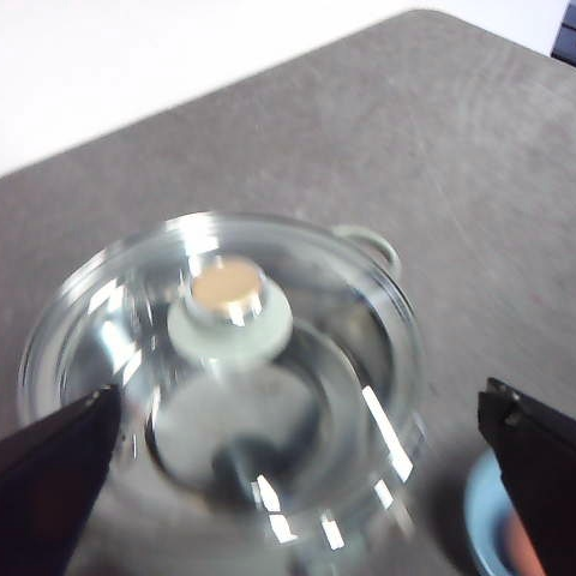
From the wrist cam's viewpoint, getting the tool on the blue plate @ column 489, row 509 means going down.
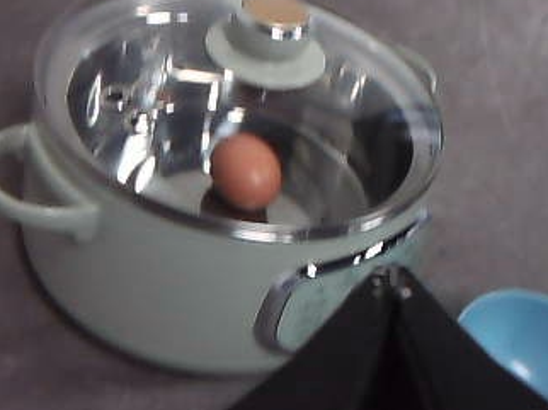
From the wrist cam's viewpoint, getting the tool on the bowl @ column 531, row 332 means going down.
